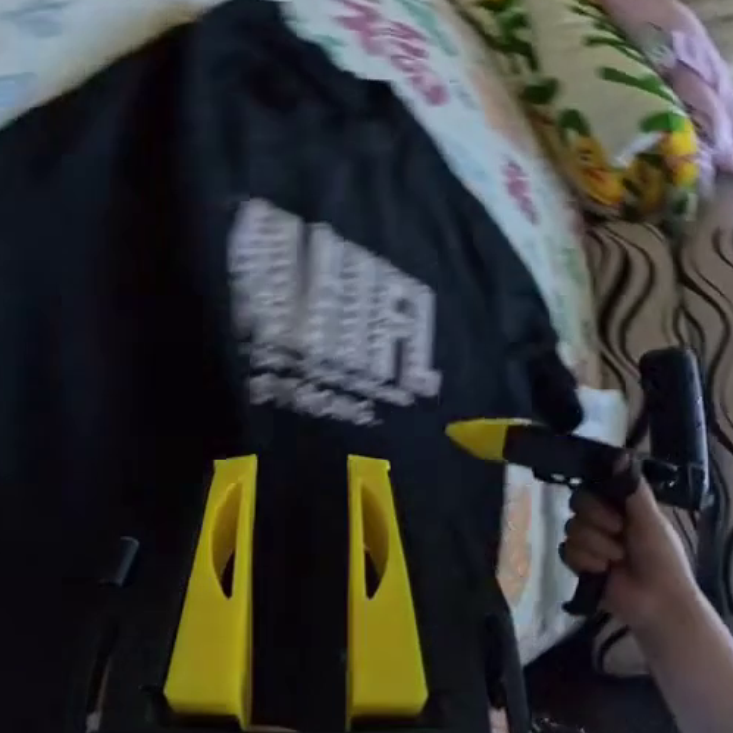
<question>From this vantage point, how far off is pixel (x=124, y=445) in centimeters? Digits only.</question>
<answer>18.3</answer>
<question>From this vantage point, how far off is pixel (x=445, y=94) in centimeters? Digits only.</question>
<answer>55.7</answer>
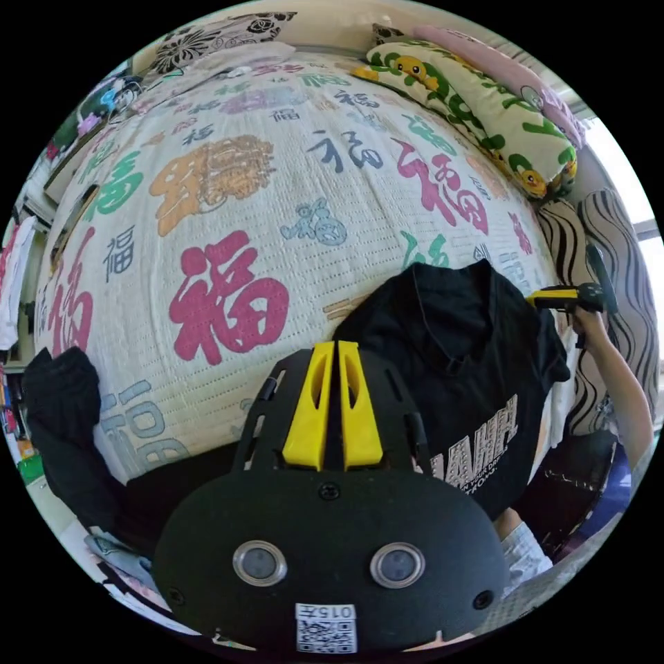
<question>From this vantage point, how far off is pixel (x=465, y=207) in centimeters? Digits only.</question>
<answer>25.5</answer>
<question>From this vantage point, how far off is pixel (x=398, y=243) in centimeters? Digits only.</question>
<answer>21.2</answer>
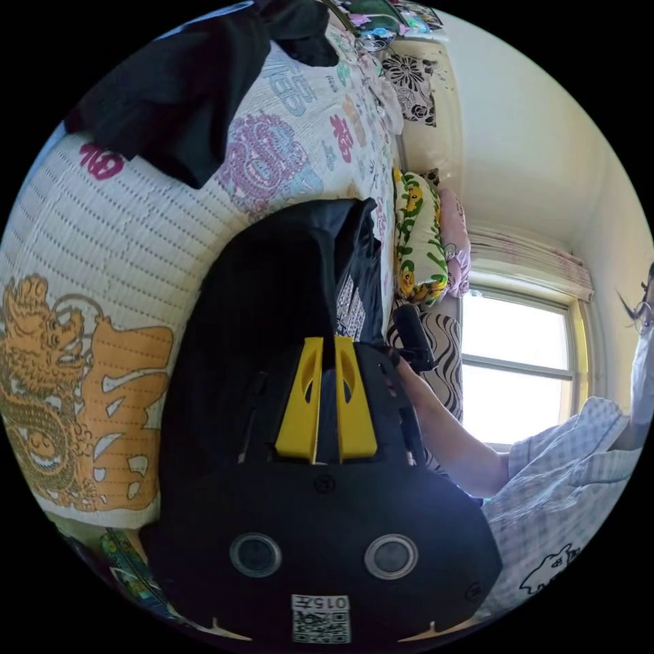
<question>From this vantage point, how far off is pixel (x=388, y=294) in centimeters? Digits only.</question>
<answer>106.3</answer>
<question>From this vantage point, how far off is pixel (x=439, y=231) in centimeters? Digits only.</question>
<answer>107.3</answer>
